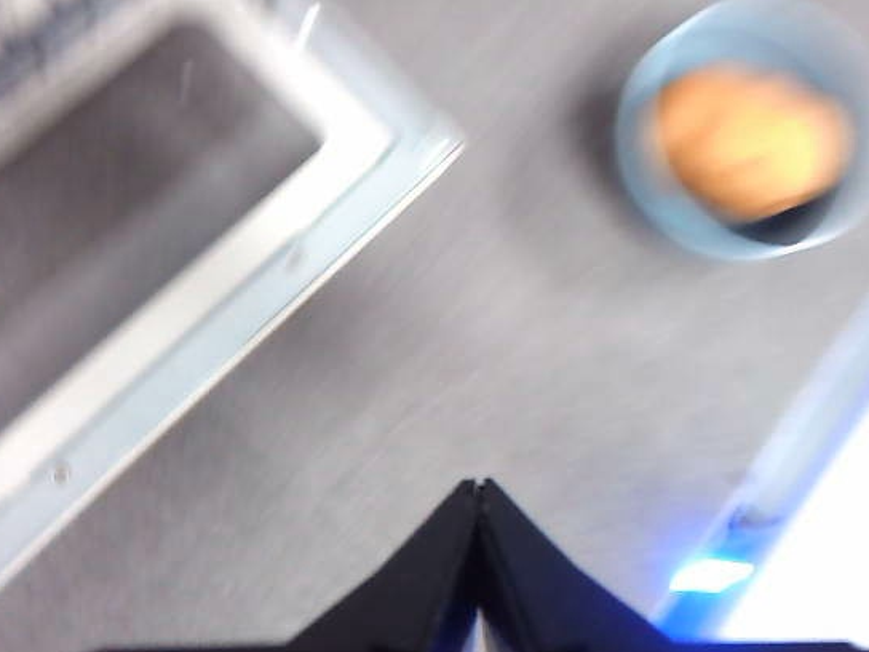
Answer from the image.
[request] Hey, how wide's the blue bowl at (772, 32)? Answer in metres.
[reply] 0.13 metres.
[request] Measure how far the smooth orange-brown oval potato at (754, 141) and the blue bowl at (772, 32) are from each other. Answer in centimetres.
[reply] 11 centimetres.
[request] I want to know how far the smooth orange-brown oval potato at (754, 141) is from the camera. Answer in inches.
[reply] 14 inches.
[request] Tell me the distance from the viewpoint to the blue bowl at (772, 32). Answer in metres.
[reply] 0.41 metres.
